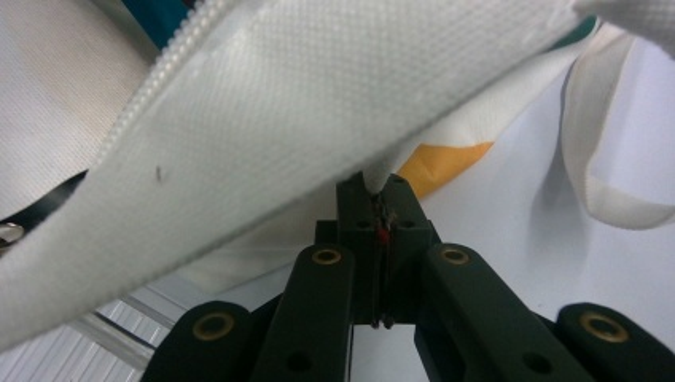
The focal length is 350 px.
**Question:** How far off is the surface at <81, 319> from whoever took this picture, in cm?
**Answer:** 15.7 cm or so.

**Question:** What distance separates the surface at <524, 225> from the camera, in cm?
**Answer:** About 15.0 cm.

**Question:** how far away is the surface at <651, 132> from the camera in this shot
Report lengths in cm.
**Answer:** It's roughly 15.7 cm from the lens.

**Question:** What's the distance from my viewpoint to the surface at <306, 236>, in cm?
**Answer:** Estimated at 14.9 cm.

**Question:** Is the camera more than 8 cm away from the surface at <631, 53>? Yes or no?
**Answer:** Yes

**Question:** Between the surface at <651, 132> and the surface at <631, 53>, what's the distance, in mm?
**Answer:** I'd say 45 mm.

